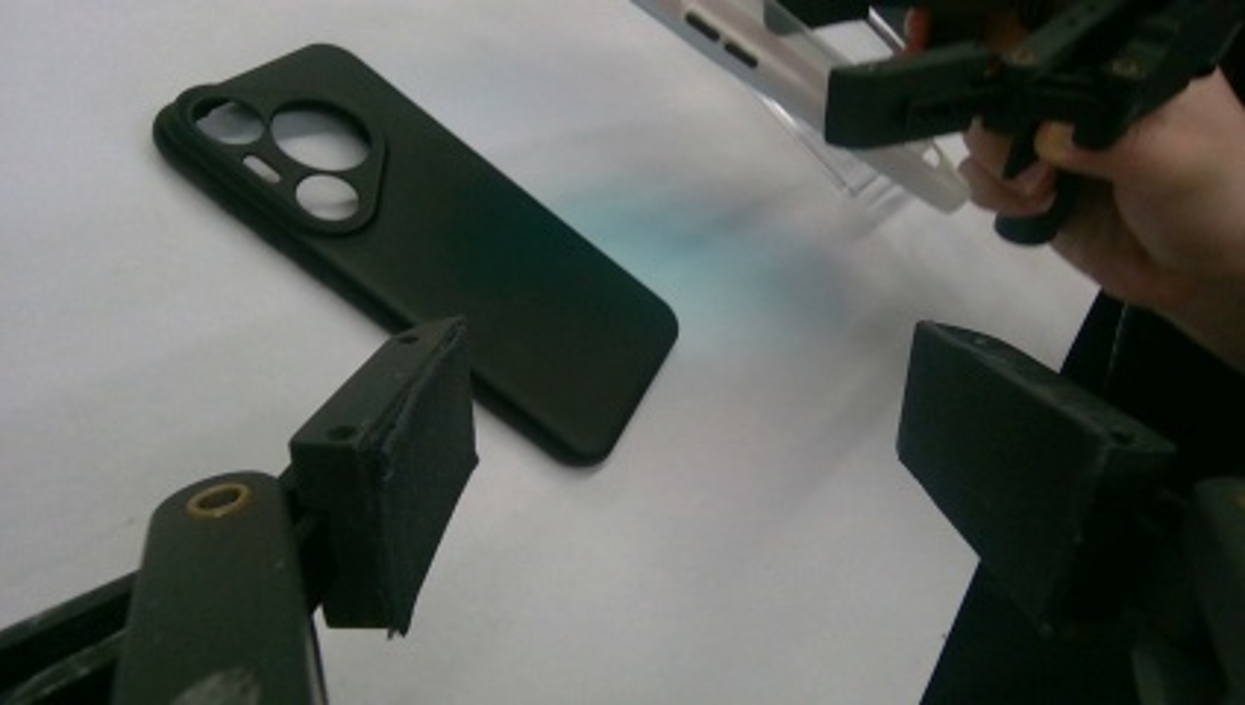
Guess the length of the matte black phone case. 16.2 centimetres
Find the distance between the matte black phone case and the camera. 20.4 centimetres
